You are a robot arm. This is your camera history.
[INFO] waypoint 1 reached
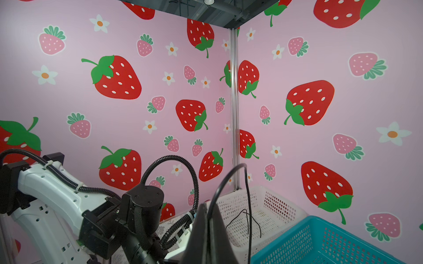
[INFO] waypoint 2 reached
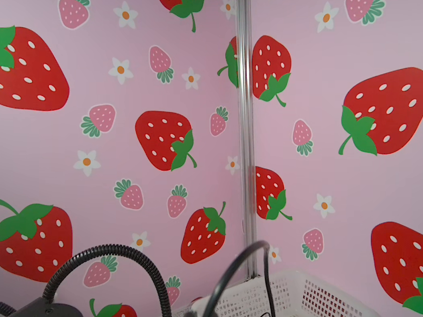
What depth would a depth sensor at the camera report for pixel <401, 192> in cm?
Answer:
59.2 centimetres
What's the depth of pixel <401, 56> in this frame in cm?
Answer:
57.9 centimetres
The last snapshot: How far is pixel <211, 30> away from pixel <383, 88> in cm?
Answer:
51.3 centimetres
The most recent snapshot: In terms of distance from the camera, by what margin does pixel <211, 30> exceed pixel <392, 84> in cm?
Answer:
27.4 centimetres
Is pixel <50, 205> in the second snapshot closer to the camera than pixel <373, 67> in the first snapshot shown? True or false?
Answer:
False
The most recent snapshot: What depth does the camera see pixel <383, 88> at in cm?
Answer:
61.0 centimetres
